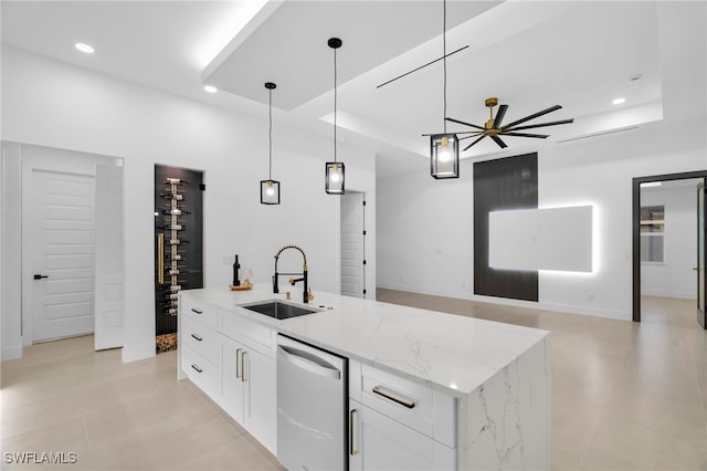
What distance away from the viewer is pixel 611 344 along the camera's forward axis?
164 inches

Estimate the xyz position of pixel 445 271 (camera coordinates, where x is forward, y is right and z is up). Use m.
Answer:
(7.62, 2.15, -0.84)

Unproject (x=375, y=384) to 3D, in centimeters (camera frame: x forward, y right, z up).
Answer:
(135, 9, -61)

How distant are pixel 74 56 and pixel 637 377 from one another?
6384 mm

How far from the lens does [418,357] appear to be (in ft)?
4.52

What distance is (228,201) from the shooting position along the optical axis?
14.6ft

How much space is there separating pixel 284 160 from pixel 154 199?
76.2 inches

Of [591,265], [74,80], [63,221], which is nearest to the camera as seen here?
[74,80]

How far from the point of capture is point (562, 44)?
3.19 metres

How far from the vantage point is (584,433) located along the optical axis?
2270 mm

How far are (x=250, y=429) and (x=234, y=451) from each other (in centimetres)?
17

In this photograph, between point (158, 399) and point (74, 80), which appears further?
point (74, 80)

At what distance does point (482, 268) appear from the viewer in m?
7.00

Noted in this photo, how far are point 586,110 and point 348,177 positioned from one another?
12.7 ft

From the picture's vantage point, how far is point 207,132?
14.1ft

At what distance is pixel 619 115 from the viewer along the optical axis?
5.01 m

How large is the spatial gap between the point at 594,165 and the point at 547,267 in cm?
194

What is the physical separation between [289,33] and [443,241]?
6.04m

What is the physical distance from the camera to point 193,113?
165 inches

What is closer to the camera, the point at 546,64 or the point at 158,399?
the point at 158,399

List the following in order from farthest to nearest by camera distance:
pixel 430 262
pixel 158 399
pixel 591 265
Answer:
pixel 430 262 > pixel 591 265 > pixel 158 399

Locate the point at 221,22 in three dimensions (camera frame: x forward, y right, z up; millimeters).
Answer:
(2785, -1127, 1815)
